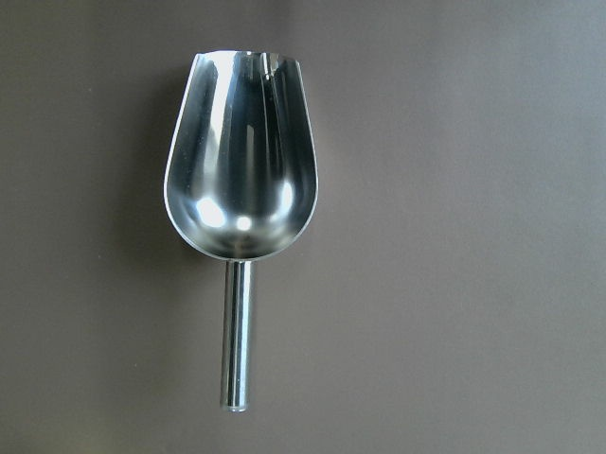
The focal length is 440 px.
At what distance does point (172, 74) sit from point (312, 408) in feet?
0.873

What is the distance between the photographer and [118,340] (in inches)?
12.71

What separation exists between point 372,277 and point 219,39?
204 millimetres

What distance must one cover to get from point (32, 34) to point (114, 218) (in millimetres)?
138

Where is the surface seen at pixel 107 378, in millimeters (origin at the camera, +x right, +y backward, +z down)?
(-146, -325, 114)

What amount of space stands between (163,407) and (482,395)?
0.799 feet

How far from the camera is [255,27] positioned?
0.307m

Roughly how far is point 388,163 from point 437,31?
99mm

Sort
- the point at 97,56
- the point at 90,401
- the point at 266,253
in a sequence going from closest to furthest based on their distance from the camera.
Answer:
the point at 266,253 < the point at 97,56 < the point at 90,401

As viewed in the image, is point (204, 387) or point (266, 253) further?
point (204, 387)

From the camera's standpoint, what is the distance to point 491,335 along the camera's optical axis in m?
0.334

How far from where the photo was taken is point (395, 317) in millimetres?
330

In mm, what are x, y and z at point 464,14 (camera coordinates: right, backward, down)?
(115, -313, -151)

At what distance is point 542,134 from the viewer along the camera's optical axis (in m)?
0.323

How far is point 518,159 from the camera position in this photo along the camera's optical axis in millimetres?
324

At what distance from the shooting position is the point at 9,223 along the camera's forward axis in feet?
1.023

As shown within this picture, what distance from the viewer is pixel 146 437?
0.329m

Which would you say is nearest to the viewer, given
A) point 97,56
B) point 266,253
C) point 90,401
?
point 266,253

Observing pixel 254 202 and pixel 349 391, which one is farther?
pixel 349 391

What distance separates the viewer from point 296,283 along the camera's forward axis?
325mm

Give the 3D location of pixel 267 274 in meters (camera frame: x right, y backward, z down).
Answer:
(-0.027, -0.323, 0.036)

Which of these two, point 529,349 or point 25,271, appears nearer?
point 25,271

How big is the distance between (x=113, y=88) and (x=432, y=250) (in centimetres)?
25.7
